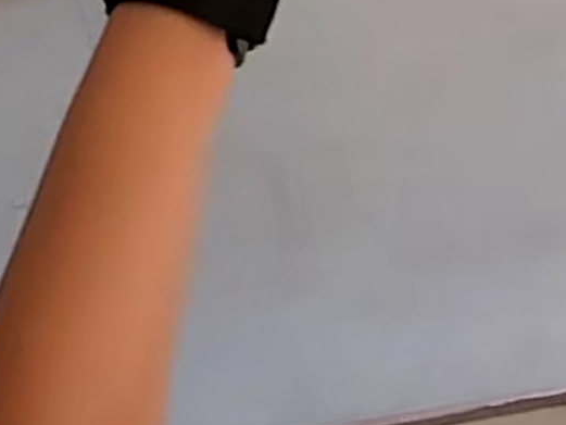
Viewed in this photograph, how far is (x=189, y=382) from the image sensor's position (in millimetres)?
1356

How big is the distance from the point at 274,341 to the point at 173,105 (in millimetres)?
1068

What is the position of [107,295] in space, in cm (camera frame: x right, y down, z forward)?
(-5.8, 2.7, 28.6)

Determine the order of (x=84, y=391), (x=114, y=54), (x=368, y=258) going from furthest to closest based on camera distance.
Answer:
(x=368, y=258) → (x=114, y=54) → (x=84, y=391)

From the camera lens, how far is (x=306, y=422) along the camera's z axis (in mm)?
1370

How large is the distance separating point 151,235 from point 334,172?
0.924 meters

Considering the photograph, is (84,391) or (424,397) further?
(424,397)

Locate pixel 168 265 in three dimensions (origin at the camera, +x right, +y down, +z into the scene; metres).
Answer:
(-0.040, 0.019, 0.304)

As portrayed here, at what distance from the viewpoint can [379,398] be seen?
134.4cm

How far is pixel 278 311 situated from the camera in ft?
4.346

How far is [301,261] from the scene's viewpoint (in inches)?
50.91

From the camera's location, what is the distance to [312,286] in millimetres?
1302

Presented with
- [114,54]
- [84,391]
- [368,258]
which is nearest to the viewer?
[84,391]

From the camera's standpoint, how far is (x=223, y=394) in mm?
1364

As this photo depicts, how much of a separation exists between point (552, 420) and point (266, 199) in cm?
64.2

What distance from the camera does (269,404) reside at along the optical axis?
136.5 cm

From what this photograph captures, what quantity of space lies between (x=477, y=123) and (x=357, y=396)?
1.631ft

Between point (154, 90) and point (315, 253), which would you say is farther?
point (315, 253)

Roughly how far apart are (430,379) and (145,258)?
1062 millimetres

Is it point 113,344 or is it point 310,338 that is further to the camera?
point 310,338

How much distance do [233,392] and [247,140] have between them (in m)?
0.415

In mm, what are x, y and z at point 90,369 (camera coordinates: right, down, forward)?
(-61, 50, 278)

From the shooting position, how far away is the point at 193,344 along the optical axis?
52.86 inches
